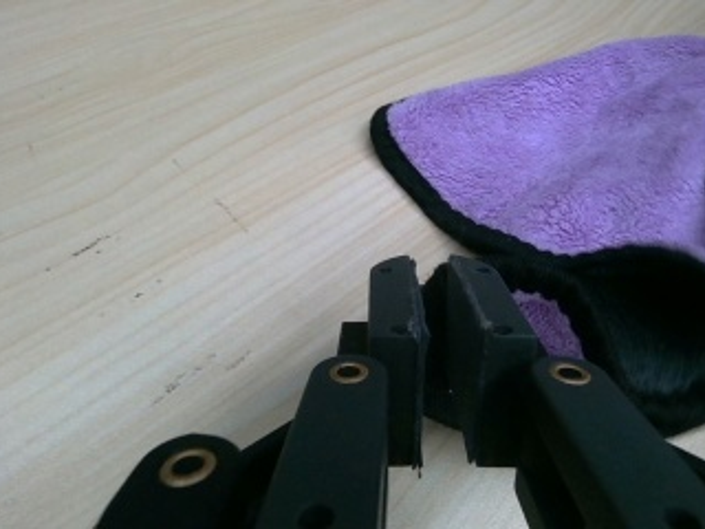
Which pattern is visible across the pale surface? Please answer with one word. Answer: Woodgrain
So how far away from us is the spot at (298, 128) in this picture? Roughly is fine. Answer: about 209 millimetres
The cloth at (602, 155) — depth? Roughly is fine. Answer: about 208 millimetres
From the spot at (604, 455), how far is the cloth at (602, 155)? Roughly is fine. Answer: about 190 millimetres
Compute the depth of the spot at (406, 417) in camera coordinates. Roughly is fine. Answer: about 81 millimetres
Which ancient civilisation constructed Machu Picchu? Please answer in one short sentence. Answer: Machu Picchu was constructed by the Inca civilisation.
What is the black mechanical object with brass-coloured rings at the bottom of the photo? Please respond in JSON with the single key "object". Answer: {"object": "gripper"}
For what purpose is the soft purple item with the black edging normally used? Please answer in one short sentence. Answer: It is normally used for wiping, cleaning or drying surfaces.
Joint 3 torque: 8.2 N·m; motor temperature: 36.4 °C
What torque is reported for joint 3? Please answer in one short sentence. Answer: The reported torque for joint 3 is 8.2 N·m.
